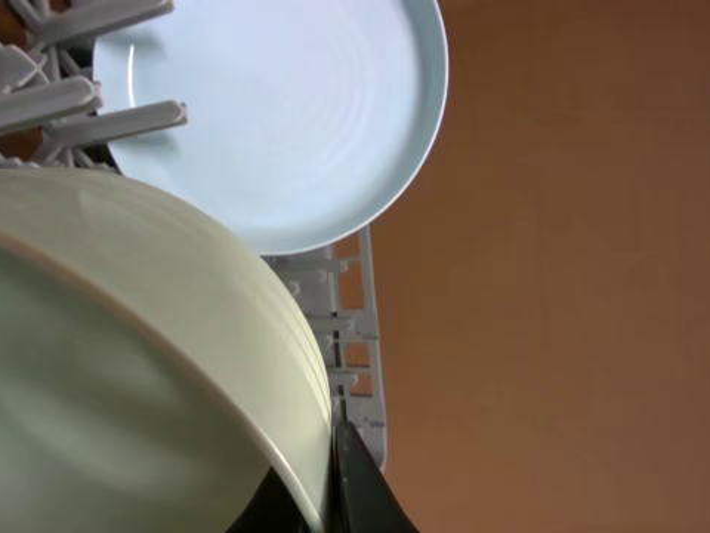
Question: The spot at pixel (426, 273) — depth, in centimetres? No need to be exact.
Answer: 58 cm.

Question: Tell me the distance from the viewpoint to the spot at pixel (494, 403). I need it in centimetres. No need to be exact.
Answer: 58 cm.

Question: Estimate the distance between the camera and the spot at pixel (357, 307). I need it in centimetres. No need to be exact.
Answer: 51 cm.

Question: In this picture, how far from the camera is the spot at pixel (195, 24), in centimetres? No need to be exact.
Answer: 26 cm.

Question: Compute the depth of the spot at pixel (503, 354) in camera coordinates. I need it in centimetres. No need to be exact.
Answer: 57 cm.

